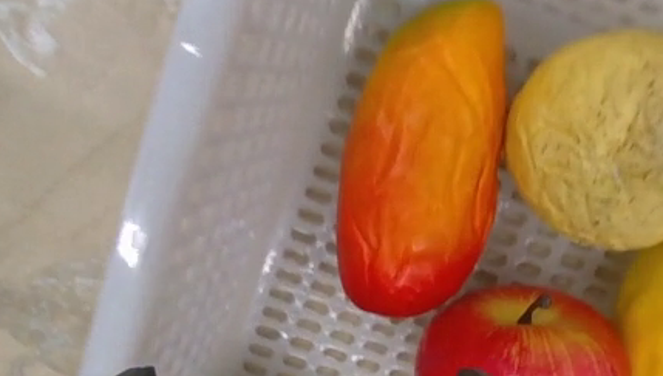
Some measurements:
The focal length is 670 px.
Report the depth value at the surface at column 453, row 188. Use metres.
~0.224 meters.

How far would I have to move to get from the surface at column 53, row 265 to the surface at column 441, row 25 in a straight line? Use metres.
~0.191 meters.

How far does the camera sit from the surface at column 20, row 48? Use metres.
~0.268 meters.

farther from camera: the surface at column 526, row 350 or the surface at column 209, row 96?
The surface at column 526, row 350.

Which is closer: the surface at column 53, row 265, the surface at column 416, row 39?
The surface at column 416, row 39.

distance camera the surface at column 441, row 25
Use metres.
~0.227 meters.

